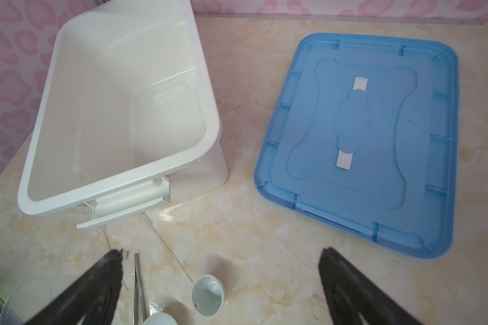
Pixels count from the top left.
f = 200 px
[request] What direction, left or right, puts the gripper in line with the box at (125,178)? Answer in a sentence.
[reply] The lateral correction needed for the box at (125,178) is to the left.
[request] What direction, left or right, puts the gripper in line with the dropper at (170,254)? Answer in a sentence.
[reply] The lateral correction needed for the dropper at (170,254) is to the left.
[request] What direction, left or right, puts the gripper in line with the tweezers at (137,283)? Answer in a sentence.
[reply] The lateral correction needed for the tweezers at (137,283) is to the left.
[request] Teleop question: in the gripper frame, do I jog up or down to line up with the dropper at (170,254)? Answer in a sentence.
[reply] For pointing at the dropper at (170,254), the required vertical shift in gripper coordinates is down.
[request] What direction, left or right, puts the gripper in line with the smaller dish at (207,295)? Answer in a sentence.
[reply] The lateral correction needed for the smaller dish at (207,295) is to the left.
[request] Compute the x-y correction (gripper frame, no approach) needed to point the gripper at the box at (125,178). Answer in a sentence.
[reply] The sideways and vertical offset from the gripper's axis to the box at (125,178) is 9.6 centimetres to the left and 3.8 centimetres down.
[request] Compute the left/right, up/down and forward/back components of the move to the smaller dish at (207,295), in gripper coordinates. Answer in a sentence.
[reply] The hand-frame displacement from the fingertips to the smaller dish at (207,295) is 1.5 centimetres to the left, 21.5 centimetres down and 10.2 centimetres forward.
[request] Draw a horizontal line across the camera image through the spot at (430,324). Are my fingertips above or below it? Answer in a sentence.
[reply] In the camera image, the fingertips are above the spot at (430,324).
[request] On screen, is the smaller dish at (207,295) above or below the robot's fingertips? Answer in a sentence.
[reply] In the frame, the smaller dish at (207,295) is below the robot's fingertips.
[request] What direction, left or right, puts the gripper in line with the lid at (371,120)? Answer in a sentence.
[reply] The lateral correction needed for the lid at (371,120) is to the right.
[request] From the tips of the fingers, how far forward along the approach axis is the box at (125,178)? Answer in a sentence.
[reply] Ignoring sideways offset, the box at (125,178) is ahead of the fingertips along the tool axis by 11.3 centimetres.
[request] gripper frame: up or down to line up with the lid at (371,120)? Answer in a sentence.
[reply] To aim directly at the lid at (371,120), the end effector must shift, in its own frame, down.
